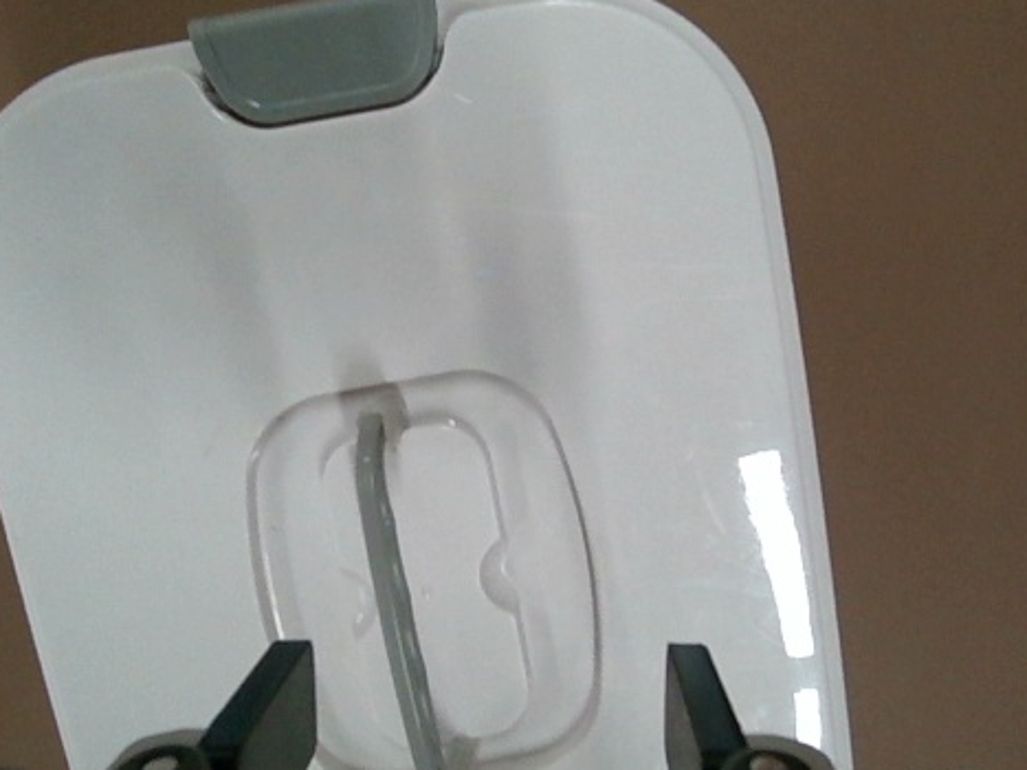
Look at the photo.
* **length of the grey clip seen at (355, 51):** 60 mm
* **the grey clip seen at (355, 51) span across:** 28 mm
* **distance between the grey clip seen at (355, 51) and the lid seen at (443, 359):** 84 mm
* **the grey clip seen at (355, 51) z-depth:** 220 mm
